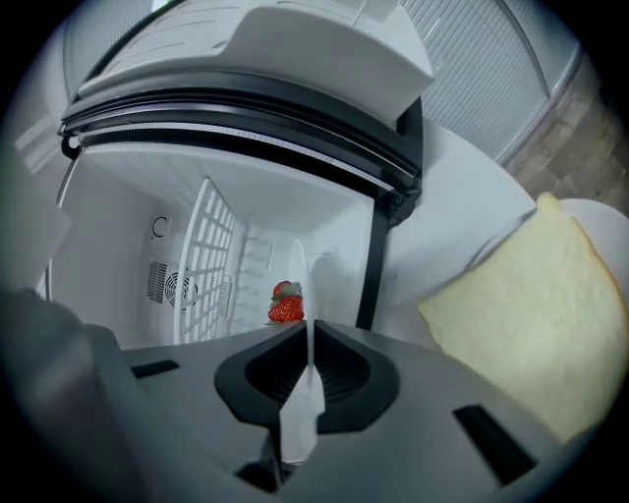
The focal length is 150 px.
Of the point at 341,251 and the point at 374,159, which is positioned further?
the point at 341,251

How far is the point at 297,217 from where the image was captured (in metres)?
0.226

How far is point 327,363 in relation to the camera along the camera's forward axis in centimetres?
8.4

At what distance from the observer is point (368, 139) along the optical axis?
92 millimetres

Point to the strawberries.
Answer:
[286, 306]

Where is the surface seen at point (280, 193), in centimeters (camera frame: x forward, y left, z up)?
(15.9, 3.8, 6.3)

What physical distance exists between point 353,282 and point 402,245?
0.244 feet

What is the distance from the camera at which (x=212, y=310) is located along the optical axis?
0.226 m

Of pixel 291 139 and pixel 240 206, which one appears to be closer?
pixel 291 139

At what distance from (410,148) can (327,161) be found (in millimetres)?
75

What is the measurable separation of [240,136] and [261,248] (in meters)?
0.238

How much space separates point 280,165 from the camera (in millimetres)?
122

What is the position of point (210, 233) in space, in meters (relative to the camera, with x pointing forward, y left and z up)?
(0.177, 0.140, 0.022)

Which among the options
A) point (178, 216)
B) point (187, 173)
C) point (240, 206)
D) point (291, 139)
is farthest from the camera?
point (178, 216)

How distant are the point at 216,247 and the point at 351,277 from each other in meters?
0.202

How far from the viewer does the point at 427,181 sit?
0.440 feet

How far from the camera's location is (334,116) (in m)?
0.081

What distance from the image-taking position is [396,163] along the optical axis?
10.5 centimetres
